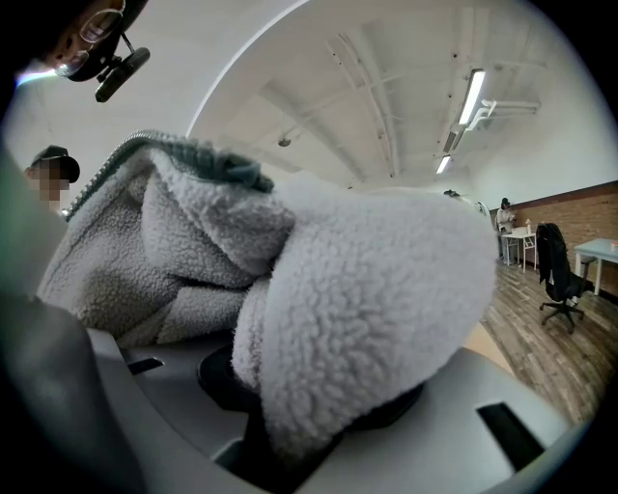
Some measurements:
The 3D distance between pixel (310, 158) and pixel (353, 152) comes to 119 cm.
The straight-line distance between pixel (377, 148) and pixel (306, 158) is 190 cm.
Looking at pixel (324, 131) and pixel (306, 158), the camera sits closer to pixel (324, 131).
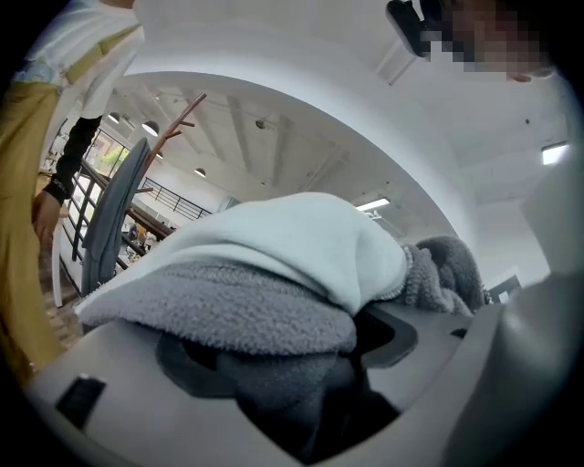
The 3D distance between pixel (180, 223) and pixel (359, 151) comes to 735 cm.
The straight-line distance between pixel (399, 141) and pixel (267, 141) is 347 cm.
Looking at pixel (177, 165) and pixel (267, 141), the camera sits closer to pixel (267, 141).
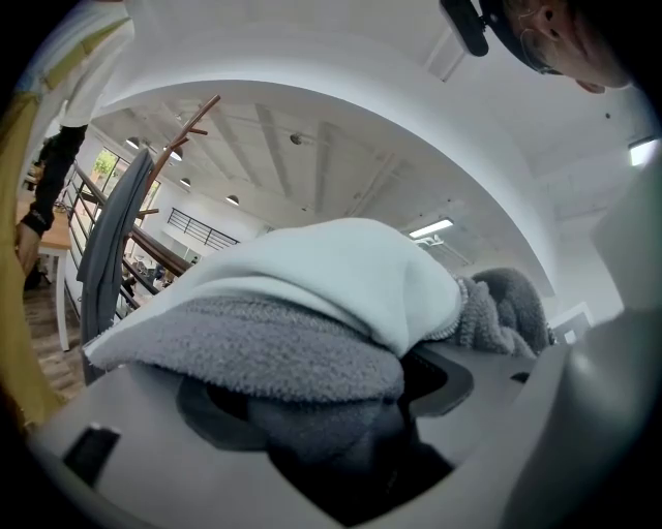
The 3D distance between pixel (280, 222) and pixel (437, 196) comes to 571 cm.
The straight-line distance between pixel (204, 175) and pixel (412, 175) is 749 cm.
Looking at pixel (412, 175) and pixel (326, 181), the camera sits closer to pixel (412, 175).
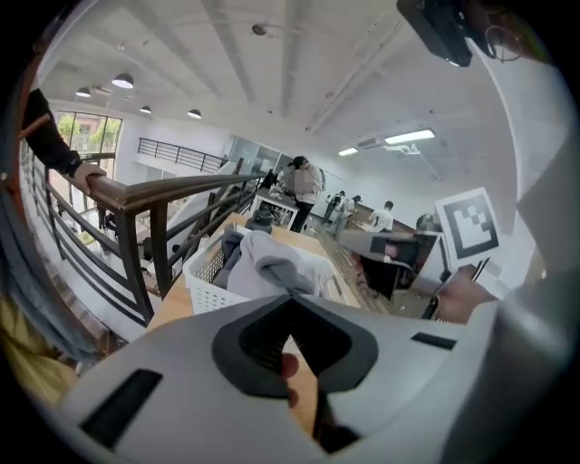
The 3D distance between pixel (391, 257) and pixel (296, 132) comes to 653 cm.
The straight-line distance between pixel (321, 207) and pixel (188, 207) is 491 cm.
Looking at pixel (296, 132) and pixel (188, 207), the camera sits closer to pixel (188, 207).
